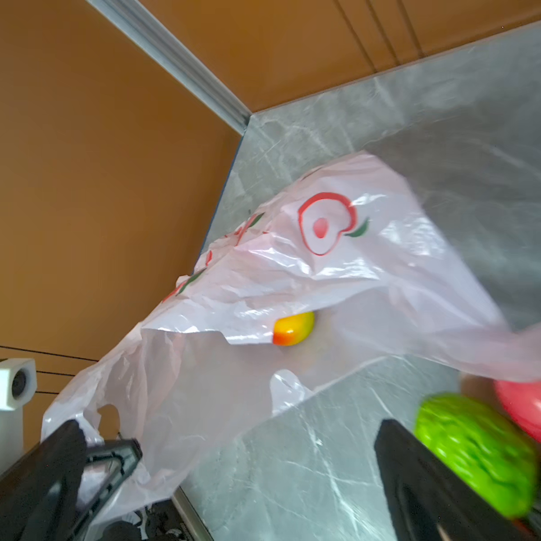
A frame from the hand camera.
To come in line with the gripper, the plastic bag at 341,250 has to travel across the image to the left.
Best lateral move for the gripper to clear the green round fruit at 465,433: left.
The vertical direction in the picture that takes the green round fruit at 465,433 to the plastic bag at 341,250 is up.
